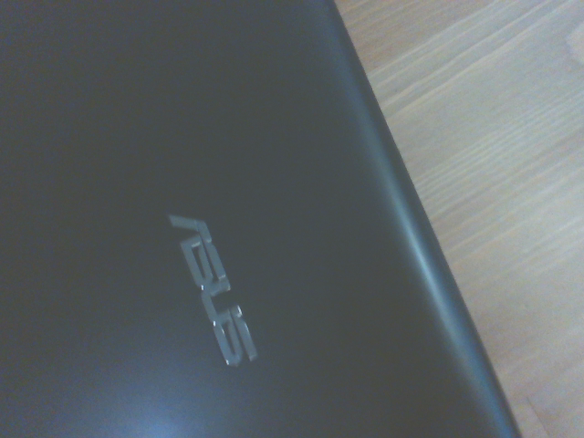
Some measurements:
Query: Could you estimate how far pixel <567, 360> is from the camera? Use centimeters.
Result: 21.5
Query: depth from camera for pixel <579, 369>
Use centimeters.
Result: 21.5
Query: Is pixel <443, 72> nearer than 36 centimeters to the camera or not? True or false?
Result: True
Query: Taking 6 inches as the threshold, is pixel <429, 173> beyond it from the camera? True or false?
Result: True
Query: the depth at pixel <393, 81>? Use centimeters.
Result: 22.5
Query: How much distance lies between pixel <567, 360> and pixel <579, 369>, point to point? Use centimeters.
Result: 0.6
